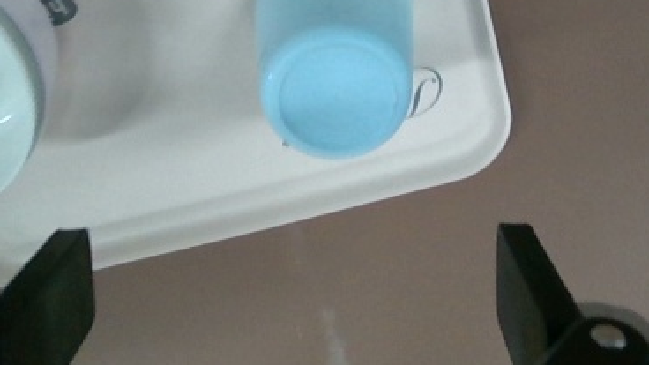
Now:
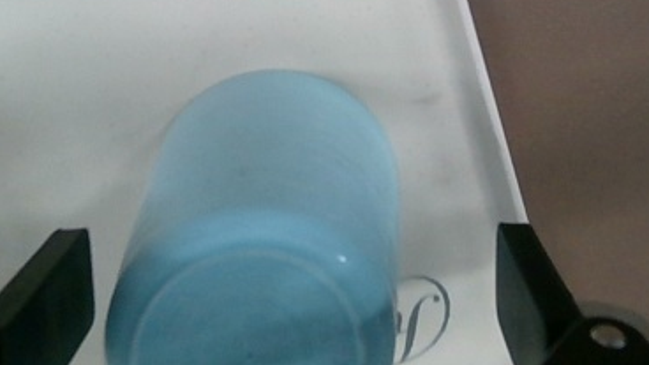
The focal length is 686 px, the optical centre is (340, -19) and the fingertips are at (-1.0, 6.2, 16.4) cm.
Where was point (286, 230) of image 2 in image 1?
[356, 36]
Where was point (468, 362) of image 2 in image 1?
[450, 118]
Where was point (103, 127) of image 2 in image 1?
out of view
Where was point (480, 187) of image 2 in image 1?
[466, 14]
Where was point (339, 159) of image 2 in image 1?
out of view
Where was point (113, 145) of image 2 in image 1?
out of view
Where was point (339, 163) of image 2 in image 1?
out of view
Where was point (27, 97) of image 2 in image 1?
out of view
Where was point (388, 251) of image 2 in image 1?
[409, 48]
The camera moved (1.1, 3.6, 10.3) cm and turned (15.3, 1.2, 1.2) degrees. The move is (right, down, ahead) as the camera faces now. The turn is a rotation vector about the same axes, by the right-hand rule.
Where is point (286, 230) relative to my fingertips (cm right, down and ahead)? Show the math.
Match in image 1: (356, 36)
Lens distortion: small
With the camera's turn undone = (356, 36) rotated by (-15.3, -1.2, -1.2) degrees = (345, 229)
Shift in x = 345 - 286 = 59 px
Pixels from centre = 345 - 340 = 5 px
Depth = (focal length * move right - pixels from centre * move ahead) / shift = (686 * 1.1 - 5 * 10.3) / 59 = (754.6 - 51.5) / 59 = 703.1 / 59 = 11.9 cm
Right of the camera = (x - centre x) * depth / focal length = (286 - 340) * 11.9 / 686 = -0.9 cm
Down from the camera = (y - centre y) * depth / focal length = (230 - (-19)) * 11.9 / 686 = 4.3 cm
From the fingertips = (right, down, depth) - fingertips = (-0.9, 4.3, 11.9) - (-1.0, 6.2, 16.4) = (0.1, -1.9, -4.5) cm
Between the fingers? no
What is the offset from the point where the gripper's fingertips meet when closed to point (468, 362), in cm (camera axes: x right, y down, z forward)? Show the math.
Match in image 1: (450, 118)
Lens distortion: too large to triangulate
Depth by eye: about 21.7 cm
Right of the camera: about 4.1 cm
Down from the camera: about 12.2 cm
From the fingertips = (right, down, depth) - fingertips = (4.1, 12.2, 21.7) - (-1.0, 6.2, 16.4) = (5.1, 6.0, 5.3) cm
Between the fingers? no
